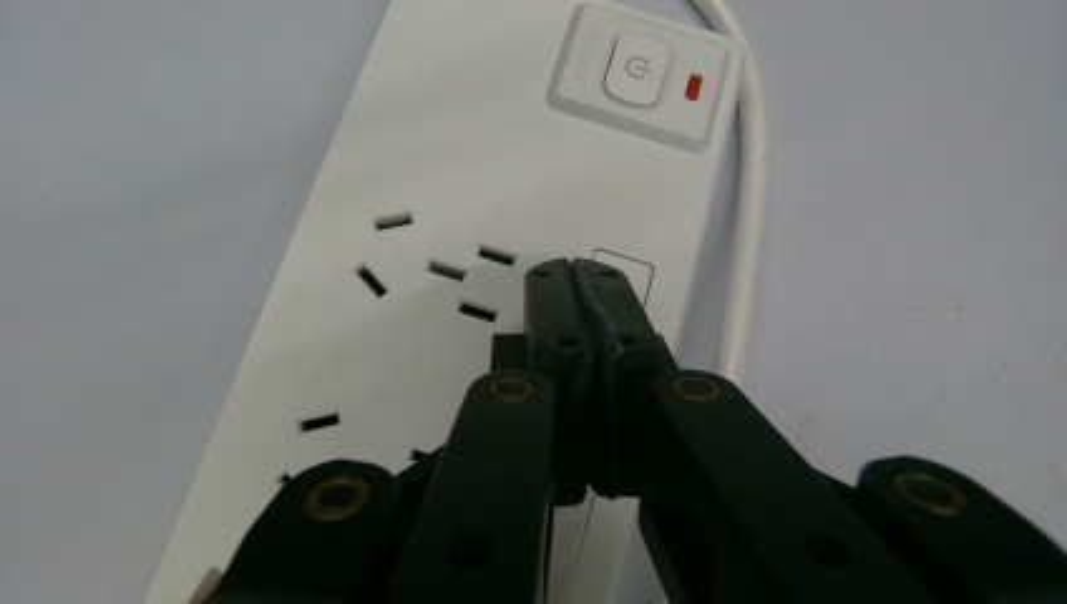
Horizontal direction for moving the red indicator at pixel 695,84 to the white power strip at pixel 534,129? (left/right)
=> left
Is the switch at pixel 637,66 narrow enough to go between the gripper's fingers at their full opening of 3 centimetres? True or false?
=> True.
